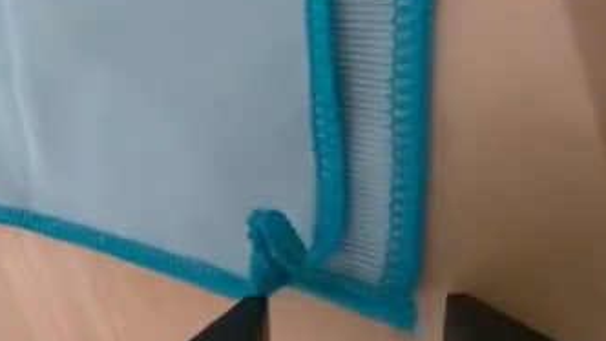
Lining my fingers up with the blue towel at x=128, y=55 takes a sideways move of 50 mm to the left.
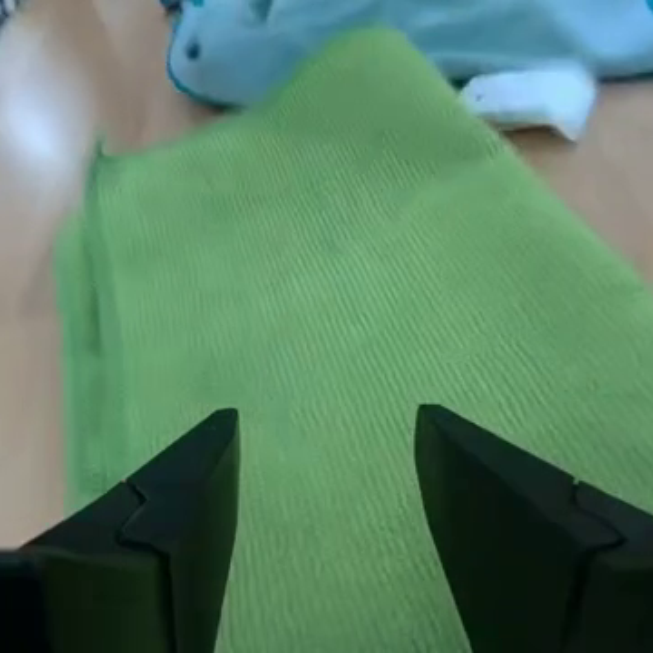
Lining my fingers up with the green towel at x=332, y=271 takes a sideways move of 8 mm to the right.
